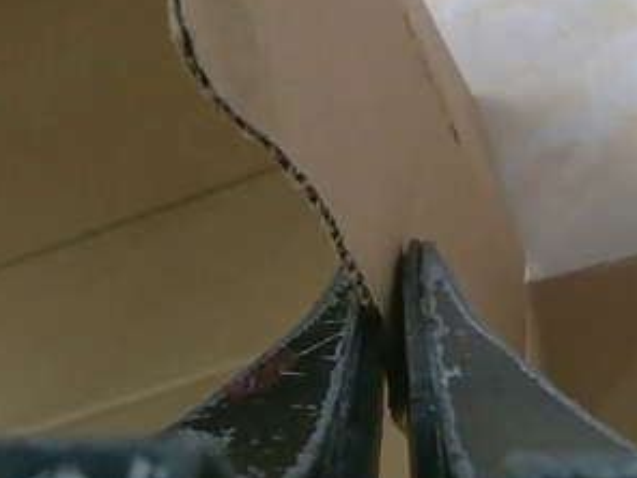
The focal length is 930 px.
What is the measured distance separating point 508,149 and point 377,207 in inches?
5.15

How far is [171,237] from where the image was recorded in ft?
0.96

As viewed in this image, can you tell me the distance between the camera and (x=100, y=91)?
0.23 meters

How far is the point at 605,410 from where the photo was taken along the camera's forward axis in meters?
0.22

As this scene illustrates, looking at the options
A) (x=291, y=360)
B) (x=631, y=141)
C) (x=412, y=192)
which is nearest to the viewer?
(x=291, y=360)

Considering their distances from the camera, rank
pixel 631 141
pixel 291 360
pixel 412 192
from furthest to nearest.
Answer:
pixel 631 141
pixel 412 192
pixel 291 360

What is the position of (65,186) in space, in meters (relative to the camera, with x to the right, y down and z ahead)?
(-0.071, -0.016, 0.274)

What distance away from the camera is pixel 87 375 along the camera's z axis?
292 millimetres

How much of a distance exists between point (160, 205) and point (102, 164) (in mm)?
32

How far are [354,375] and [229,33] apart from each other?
0.142 ft

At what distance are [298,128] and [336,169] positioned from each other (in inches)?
0.40

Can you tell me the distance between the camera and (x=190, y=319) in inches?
11.12

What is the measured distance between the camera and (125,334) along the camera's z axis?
0.29m

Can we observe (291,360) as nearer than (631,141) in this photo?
Yes

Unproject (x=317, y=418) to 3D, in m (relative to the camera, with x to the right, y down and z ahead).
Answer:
(0.000, 0.016, 0.085)

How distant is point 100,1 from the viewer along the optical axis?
0.20 meters

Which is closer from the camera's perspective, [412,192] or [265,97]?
[265,97]

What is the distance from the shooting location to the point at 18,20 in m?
0.20

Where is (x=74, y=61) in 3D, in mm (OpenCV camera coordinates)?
(-57, -42, 221)

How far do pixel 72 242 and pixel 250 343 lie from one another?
2.87 inches

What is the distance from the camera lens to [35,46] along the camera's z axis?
0.702ft

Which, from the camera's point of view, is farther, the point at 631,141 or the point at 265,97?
the point at 631,141

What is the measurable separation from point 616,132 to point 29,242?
18.1 centimetres
